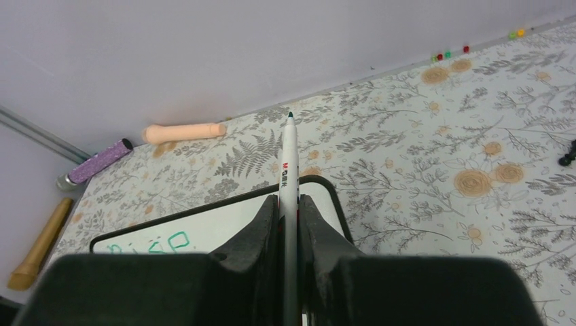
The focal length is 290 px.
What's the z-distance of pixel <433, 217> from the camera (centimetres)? 36.0 cm
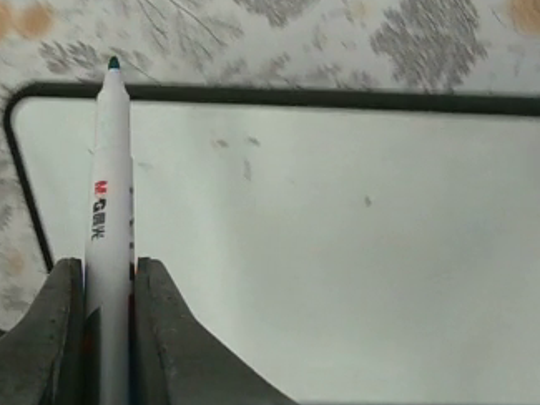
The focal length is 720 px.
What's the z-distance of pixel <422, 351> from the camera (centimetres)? 30.2 cm
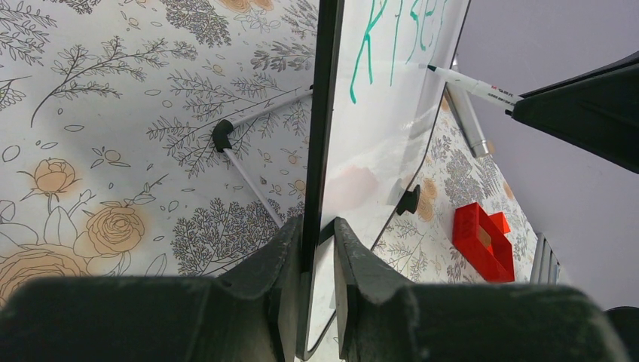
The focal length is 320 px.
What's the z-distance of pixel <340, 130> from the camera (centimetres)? 11.2 cm
